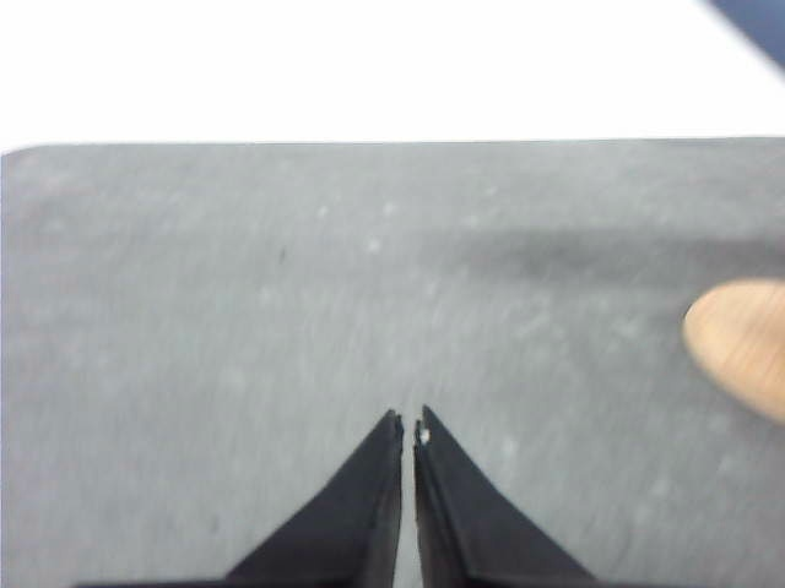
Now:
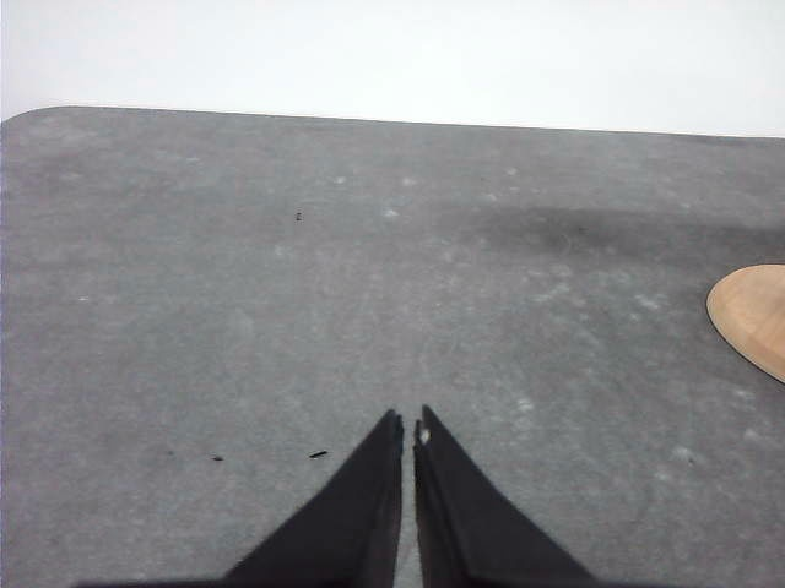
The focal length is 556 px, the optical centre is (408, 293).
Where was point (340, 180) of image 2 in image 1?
[322, 211]
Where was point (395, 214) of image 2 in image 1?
[378, 246]
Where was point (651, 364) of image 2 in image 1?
[630, 395]
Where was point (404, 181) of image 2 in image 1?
[385, 209]
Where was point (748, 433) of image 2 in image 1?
[725, 461]
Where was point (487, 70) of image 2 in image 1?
[462, 87]
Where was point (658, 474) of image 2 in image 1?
[637, 513]
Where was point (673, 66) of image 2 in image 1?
[646, 74]
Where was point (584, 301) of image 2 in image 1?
[564, 332]
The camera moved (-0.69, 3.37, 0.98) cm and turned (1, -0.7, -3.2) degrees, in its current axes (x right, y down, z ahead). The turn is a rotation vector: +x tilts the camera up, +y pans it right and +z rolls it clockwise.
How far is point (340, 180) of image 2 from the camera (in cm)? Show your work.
Match in image 1: (322, 211)
Lens distortion: small
Without the rotation = (322, 211) rotated by (-1, 0.7, 3.2) degrees = (334, 217)
Shift in y = 217 - 180 = 37 px
Pixels from centre = 217 - 293 = -76 px
Depth = (focal length * move down - pixels from centre * move ahead) / shift = (556 * 3.37 - (-76) * 0.98) / 37 = (1873.72 - (-74.48)) / 37 = 1948.2 / 37 = 52.7 cm
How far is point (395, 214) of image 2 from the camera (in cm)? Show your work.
Match in image 1: (378, 246)
Lens distortion: small
Without the rotation = (378, 246) rotated by (-1, 0.7, 3.2) degrees = (387, 254)
Shift in y = 254 - 214 = 40 px
Pixels from centre = 254 - 293 = -39 px
Depth = (focal length * move down - pixels from centre * move ahead) / shift = (556 * 3.37 - (-39) * 0.98) / 40 = (1873.72 - (-38.22)) / 40 = 1911.94 / 40 = 47.8 cm
